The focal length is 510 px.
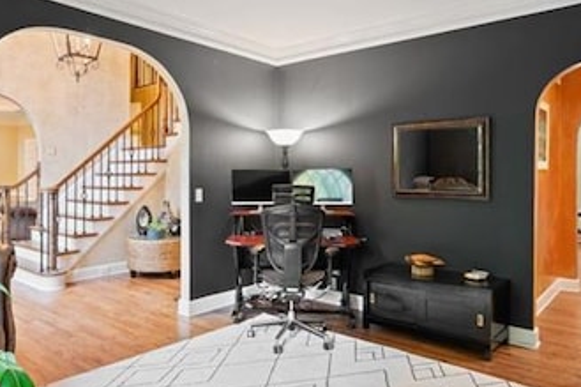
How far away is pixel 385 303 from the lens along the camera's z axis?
424 cm

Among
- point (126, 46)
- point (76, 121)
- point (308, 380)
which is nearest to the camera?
point (308, 380)

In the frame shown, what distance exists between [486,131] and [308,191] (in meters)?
1.59

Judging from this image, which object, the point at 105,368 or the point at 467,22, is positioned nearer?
the point at 105,368

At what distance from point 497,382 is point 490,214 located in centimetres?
135

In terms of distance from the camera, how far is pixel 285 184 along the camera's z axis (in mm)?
5114

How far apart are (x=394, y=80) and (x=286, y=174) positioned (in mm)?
1402

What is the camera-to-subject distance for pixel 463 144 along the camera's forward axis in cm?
432

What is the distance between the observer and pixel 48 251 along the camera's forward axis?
18.9 ft

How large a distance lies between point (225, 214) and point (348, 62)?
1.92 metres

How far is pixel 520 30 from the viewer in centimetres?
403

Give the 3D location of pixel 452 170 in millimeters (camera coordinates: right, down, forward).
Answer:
(1330, -210, 4394)

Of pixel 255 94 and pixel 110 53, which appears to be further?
pixel 110 53

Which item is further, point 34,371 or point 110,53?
point 110,53

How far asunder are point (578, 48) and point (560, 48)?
4.4 inches

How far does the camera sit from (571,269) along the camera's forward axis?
236 inches

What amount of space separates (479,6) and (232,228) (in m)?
2.93

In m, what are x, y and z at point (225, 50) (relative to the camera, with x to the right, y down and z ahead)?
(-0.65, -1.41, 4.85)

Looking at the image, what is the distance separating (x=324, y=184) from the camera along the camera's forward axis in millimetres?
5074

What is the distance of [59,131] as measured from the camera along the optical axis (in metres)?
6.85

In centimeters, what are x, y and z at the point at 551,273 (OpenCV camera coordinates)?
(276, 82, 585)

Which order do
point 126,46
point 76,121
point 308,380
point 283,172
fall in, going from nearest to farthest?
point 308,380 → point 126,46 → point 283,172 → point 76,121

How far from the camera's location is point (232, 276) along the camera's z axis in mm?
5087
